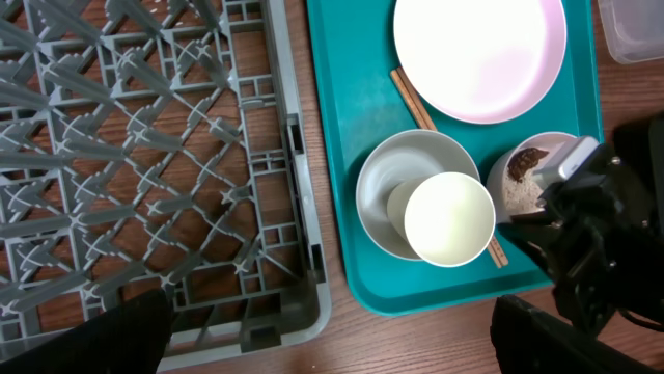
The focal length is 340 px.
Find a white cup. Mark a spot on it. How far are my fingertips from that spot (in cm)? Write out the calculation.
Where the fingertips would meet: at (329, 307), depth: about 9.5 cm
White cup: at (441, 212), depth: about 26.9 cm
Forward = object depth - fingertip depth = 26.9 - 9.5 = 17.4 cm
Right of the fingertips: about 8.7 cm
Down from the fingertips: about -1.4 cm
Straight-line distance = sqrt(forward^2 + right^2 + down^2) = sqrt(17.4^2 + 8.7^2 + (-1.4)^2) = 19.5 cm
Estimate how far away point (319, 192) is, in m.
0.344
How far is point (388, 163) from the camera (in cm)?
34.1
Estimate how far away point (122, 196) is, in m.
0.318
